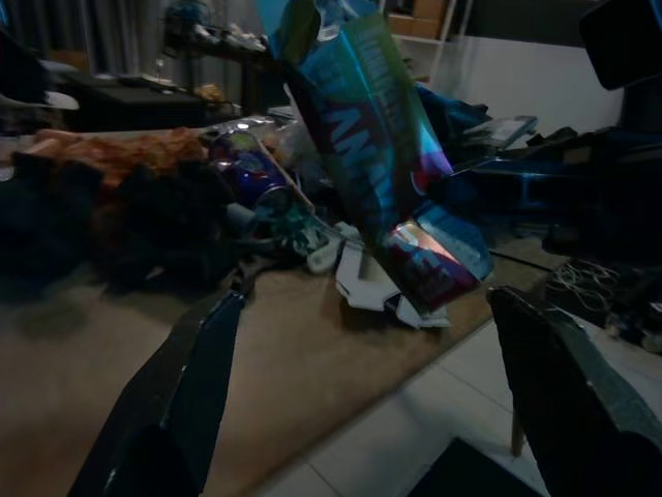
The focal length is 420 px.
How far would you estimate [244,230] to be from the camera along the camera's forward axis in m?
0.414

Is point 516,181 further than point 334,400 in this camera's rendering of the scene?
No

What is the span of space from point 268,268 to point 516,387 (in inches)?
12.91

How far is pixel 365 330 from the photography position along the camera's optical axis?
1.093 ft

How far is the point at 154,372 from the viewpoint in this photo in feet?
0.236

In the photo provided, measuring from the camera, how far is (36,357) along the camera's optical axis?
0.250 m

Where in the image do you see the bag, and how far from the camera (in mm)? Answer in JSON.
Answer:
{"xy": [384, 176], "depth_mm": 200}

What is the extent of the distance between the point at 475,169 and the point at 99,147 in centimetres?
36.2

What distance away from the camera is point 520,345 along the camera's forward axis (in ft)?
0.299

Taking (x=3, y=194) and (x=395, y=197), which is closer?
(x=395, y=197)

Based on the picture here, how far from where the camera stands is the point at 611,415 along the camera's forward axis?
63 mm

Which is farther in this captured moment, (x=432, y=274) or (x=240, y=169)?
(x=240, y=169)

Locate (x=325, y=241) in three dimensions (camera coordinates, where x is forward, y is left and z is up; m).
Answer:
(0.426, 0.010, 0.005)

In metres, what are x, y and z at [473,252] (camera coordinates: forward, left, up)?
(0.198, -0.065, -0.003)

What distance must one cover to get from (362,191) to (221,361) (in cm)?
12.7

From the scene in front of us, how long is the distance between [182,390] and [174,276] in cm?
30.4

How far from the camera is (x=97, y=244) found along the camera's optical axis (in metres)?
0.344

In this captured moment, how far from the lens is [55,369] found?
24.5cm
